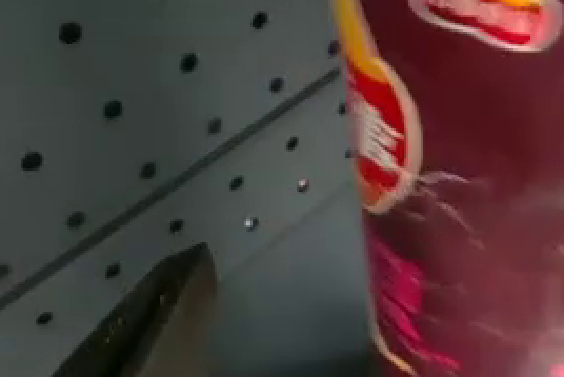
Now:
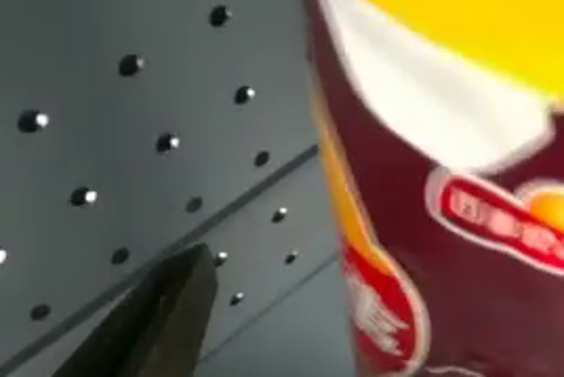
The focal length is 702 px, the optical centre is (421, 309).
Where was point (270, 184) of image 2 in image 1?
[285, 110]
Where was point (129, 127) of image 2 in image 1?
[156, 45]
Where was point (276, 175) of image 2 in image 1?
[290, 102]
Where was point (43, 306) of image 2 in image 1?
[79, 213]
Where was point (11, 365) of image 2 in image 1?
[51, 269]
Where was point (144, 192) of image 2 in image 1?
[169, 111]
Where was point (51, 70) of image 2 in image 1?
out of view
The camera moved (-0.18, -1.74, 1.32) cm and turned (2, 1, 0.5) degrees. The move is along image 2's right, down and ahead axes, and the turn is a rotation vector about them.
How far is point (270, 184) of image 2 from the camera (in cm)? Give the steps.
Same point in image 1: (285, 110)
Lens distortion: small
With the camera's turn undone = (285, 110) rotated by (-2, -1, -0.5) degrees = (272, 137)
Disparity in y = 137 - 184 = -47 px
Pixels from centre = 137 - 309 = -172 px
Depth = (focal length * move down - pixels from centre * move ahead) / disparity = (702 * (-1.74) - (-172) * 1.32) / (-47) = (-1221.48 - (-227.04)) / (-47) = -994.44 / (-47) = 21.2 cm
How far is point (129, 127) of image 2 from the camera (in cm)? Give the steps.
Same point in image 1: (156, 45)
Lens distortion: small
With the camera's turn undone = (156, 45) rotated by (-2, -1, -0.5) degrees = (143, 73)
Disparity in y = 73 - 127 = -54 px
Pixels from centre = 73 - 309 = -236 px
Depth = (focal length * move down - pixels from centre * move ahead) / disparity = (702 * (-1.74) - (-236) * 1.32) / (-54) = (-1221.48 - (-311.52)) / (-54) = -909.96 / (-54) = 16.9 cm
